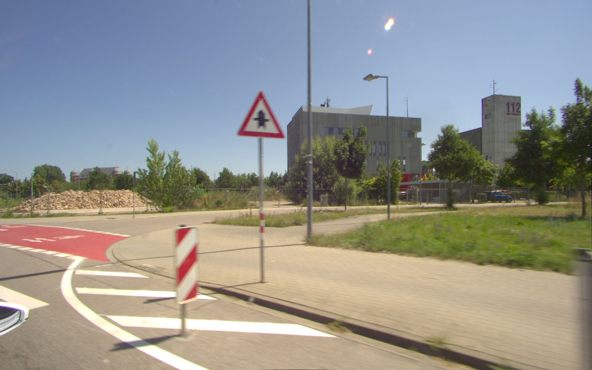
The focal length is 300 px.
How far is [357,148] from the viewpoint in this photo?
72.4 ft

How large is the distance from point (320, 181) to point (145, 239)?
28.5 metres

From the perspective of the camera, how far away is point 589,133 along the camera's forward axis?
1567 cm

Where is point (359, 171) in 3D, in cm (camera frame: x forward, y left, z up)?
(2260, -471, 138)

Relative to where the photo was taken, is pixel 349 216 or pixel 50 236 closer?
pixel 50 236

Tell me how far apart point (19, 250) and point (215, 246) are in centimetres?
553

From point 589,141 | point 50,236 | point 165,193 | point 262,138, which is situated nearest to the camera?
point 262,138

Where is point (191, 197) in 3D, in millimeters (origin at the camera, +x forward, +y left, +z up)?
(29108, 10087, -617)

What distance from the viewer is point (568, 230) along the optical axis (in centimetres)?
1035

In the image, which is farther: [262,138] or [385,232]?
[385,232]

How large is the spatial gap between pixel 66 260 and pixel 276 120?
6.20 meters

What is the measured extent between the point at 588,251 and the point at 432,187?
4447 cm

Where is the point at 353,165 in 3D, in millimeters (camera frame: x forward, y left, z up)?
(22433, -4230, 1778)

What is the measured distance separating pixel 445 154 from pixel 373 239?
2230 centimetres

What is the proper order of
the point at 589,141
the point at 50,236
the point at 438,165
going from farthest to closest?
the point at 438,165 → the point at 589,141 → the point at 50,236

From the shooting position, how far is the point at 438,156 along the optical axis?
26.3m

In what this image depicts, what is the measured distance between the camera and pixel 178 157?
94.5 feet

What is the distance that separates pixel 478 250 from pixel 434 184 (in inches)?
2060

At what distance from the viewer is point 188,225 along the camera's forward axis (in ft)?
52.4

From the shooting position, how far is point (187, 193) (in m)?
28.6

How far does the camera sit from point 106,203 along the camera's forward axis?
3935 centimetres

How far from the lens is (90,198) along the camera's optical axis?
1528 inches

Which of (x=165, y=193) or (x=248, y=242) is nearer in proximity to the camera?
(x=248, y=242)
